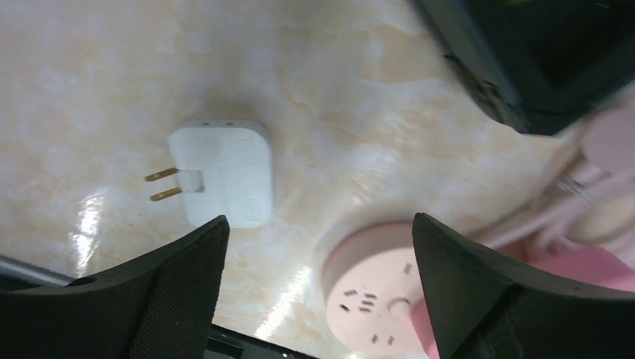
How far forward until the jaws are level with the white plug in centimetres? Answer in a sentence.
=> The remaining forward travel before the fingers are even with the white plug is 3.6 centimeters.
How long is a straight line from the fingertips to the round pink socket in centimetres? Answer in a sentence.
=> The separation between the fingertips and the round pink socket measures 8.7 centimeters.
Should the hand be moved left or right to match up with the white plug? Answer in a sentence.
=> To line up with the white plug, the gripper must shift left.
